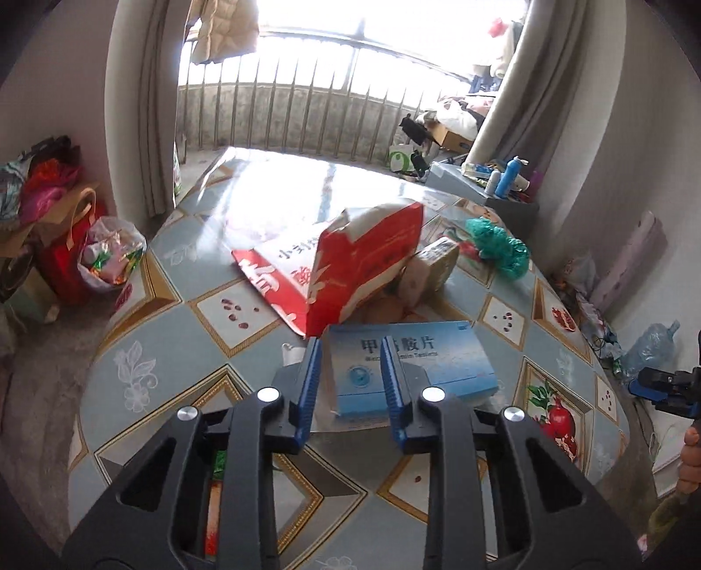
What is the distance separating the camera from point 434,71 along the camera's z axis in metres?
1.67

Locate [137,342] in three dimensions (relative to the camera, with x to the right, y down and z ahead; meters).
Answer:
(-0.171, 0.050, 0.160)

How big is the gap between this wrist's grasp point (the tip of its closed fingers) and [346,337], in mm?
58

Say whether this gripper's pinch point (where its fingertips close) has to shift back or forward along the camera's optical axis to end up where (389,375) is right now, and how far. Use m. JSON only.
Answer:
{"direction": "back", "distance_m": 0.036}

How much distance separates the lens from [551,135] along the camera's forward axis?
3.475 feet

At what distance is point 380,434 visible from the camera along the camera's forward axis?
16.7 centimetres

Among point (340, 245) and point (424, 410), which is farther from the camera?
point (340, 245)

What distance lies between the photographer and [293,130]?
1.93 meters

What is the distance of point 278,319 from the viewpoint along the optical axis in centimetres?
22.3

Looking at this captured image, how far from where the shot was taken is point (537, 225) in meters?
1.25

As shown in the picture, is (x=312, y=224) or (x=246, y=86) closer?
(x=312, y=224)

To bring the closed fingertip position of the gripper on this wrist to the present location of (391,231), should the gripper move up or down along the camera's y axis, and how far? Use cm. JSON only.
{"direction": "up", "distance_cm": 7.3}

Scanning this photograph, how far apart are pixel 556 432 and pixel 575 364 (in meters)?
0.12

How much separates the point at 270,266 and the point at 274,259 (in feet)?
0.04

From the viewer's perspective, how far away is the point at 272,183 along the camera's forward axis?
42.0cm

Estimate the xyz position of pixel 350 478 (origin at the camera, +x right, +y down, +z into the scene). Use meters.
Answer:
(-0.001, 0.128, 0.139)

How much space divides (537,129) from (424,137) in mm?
762

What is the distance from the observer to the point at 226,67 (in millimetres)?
1431

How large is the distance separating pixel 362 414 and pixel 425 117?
6.077 ft

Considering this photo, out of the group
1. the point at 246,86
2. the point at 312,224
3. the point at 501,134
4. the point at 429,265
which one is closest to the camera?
the point at 429,265

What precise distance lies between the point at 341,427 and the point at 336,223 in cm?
13.6

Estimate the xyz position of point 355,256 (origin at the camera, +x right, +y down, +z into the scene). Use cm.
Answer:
(0.2, -1.6, 18.3)

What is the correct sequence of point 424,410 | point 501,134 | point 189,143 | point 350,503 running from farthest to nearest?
1. point 189,143
2. point 501,134
3. point 350,503
4. point 424,410

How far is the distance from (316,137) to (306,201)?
6.366ft

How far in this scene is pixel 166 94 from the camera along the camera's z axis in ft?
2.27

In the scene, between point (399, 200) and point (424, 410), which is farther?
point (399, 200)

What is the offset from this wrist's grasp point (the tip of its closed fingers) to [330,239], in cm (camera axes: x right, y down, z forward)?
(-1.4, -6.1, 4.3)
